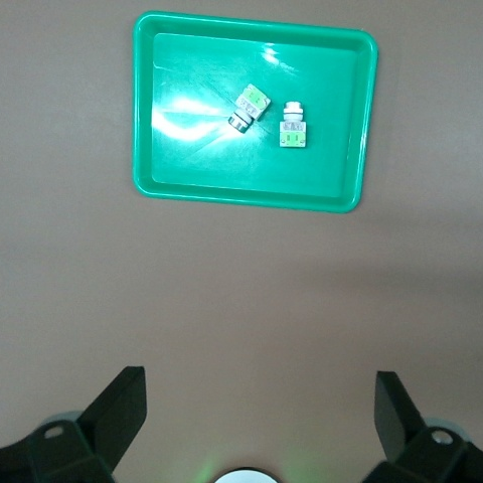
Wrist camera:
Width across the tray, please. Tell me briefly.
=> 34.0 centimeters or so.
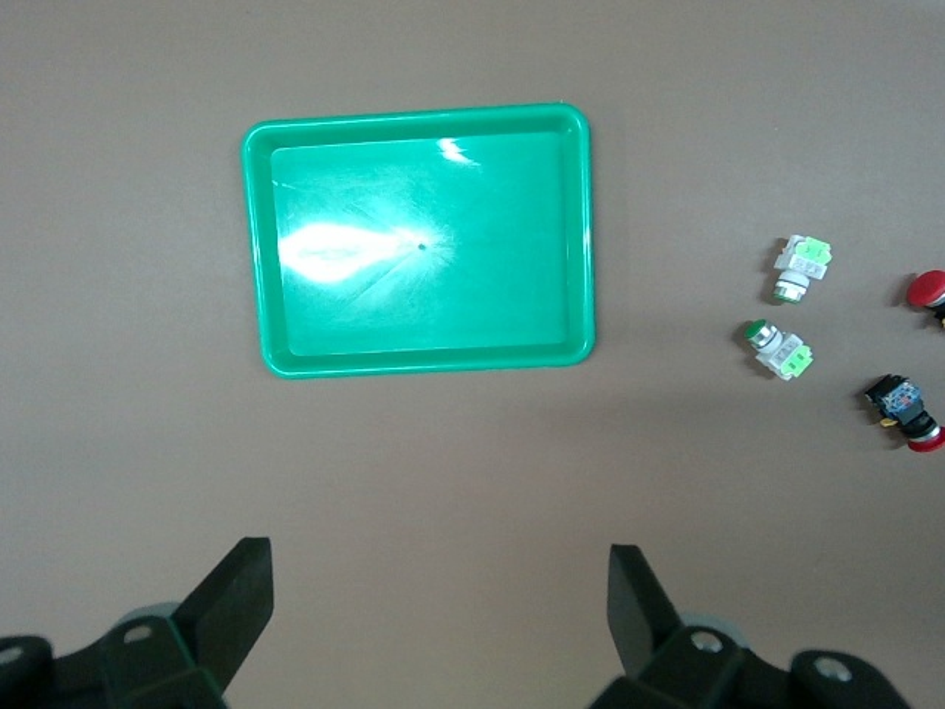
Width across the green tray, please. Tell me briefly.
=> 33.9 centimeters or so.
